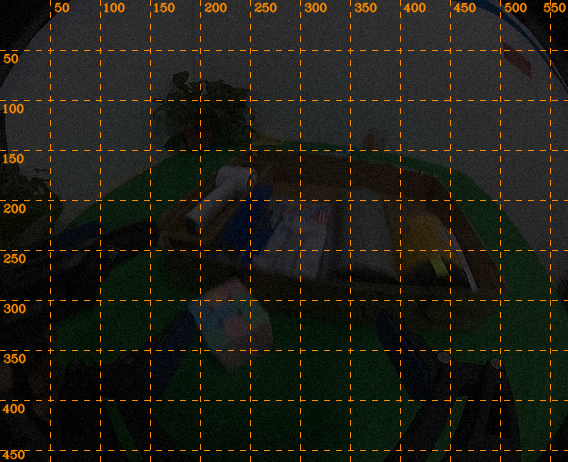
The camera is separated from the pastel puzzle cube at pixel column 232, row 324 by sixteen centimetres.
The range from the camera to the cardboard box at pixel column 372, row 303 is eighteen centimetres.
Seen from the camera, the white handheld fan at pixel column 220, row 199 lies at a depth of twenty-eight centimetres.
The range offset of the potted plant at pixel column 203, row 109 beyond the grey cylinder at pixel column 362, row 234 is forty-five centimetres.
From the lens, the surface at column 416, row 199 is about forty-one centimetres away.
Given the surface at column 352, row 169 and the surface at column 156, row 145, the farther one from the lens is the surface at column 156, row 145.
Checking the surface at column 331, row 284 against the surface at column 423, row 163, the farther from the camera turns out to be the surface at column 423, row 163.
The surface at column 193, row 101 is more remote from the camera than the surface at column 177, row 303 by thirty-nine centimetres.
